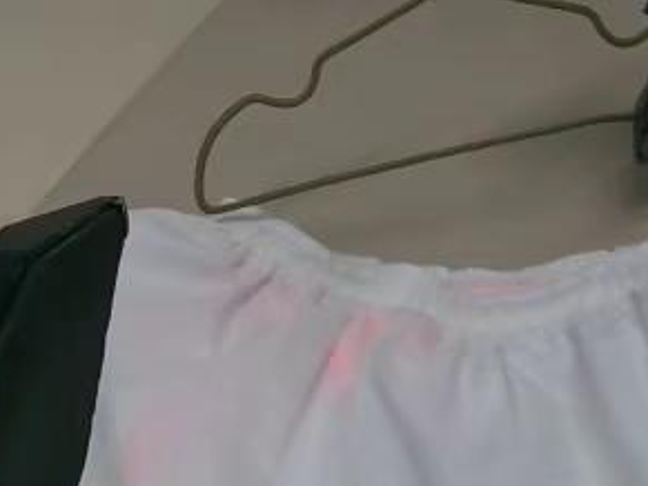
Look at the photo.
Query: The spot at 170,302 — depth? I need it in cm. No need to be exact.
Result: The camera is 39 cm from the spot at 170,302.
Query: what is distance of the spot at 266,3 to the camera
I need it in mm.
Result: I'd estimate 718 mm.
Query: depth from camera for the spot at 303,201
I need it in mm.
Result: Roughly 482 mm from the viewpoint.
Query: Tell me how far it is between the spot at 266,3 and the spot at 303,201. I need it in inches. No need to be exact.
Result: I get 12 in.
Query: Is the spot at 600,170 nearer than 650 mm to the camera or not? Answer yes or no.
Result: Yes
